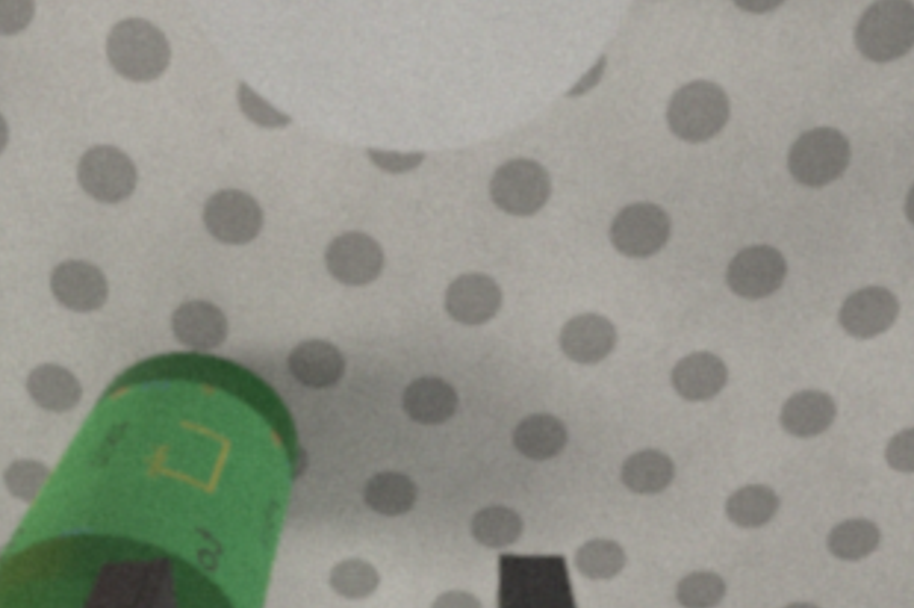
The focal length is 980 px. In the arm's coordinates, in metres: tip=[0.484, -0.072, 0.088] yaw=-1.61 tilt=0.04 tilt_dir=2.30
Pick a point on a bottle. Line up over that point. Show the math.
Bottle: at (122, 494)
Spot straight below the gripper: (388, 230)
Gap right in the image ≈ -0.050 m
Gap up in the image ≈ -0.033 m
Image right, in the arm's axes = (cos(yaw), sin(yaw)) = (cos(-1.61), sin(-1.61)) = (-0.039, -0.999)
Image up, in the arm's axes = (-sin(yaw), cos(yaw)) = (0.999, -0.039)
Move = gap right × image right + gap up × image up = -0.050 × (-0.039, -0.999) + (-0.033) × (0.999, -0.039) = (-0.031, 0.051) m
Goal = tip + move = (0.484, -0.072) + (-0.031, 0.051) = (0.453, -0.021) m
Distance to move = √((-0.031)² + 0.051²) = 0.060 m
Lined up to begin with (within 0.02 m)? 0.060 ≥ 0.02, so no
